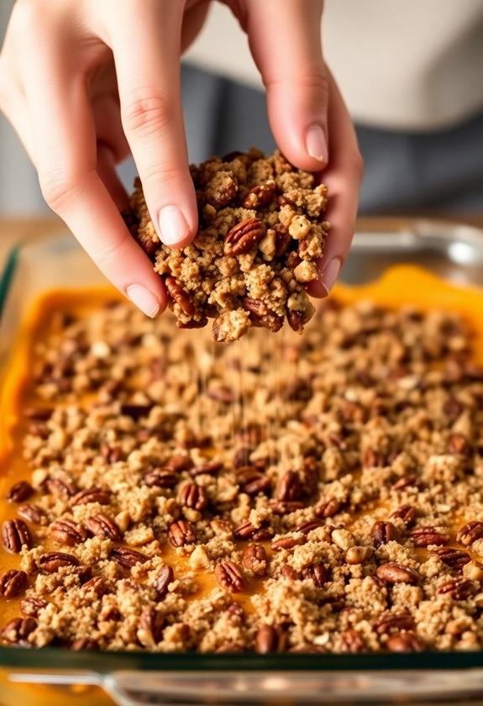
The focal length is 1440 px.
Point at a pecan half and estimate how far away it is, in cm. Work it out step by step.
Pixel: (396, 573)
Endpoints: (375, 570), (418, 577)
Size in pixels = √((418 - 375)² + (577 - 570)²) = 44 px
True size ≈ 2.5 cm
Distance = focal length · true size / size in pixels = 1440 · 2.5 / 44 = 81.8 cm
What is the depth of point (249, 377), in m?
1.030
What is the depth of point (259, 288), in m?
0.831
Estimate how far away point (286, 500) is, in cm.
90.0
